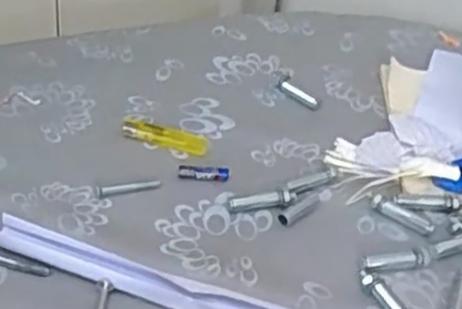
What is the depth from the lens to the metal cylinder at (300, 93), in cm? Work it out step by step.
Opposite edges: (279, 80), (317, 108)
Actual span across the view ≈ 4.6 cm
Span in the image = √((317 - 279)² + (108 - 80)²) = 47 px
Focal length ≈ 680 px
Depth = focal length × actual span / span in the image = 680 × 4.6 / 47 = 66.6 cm
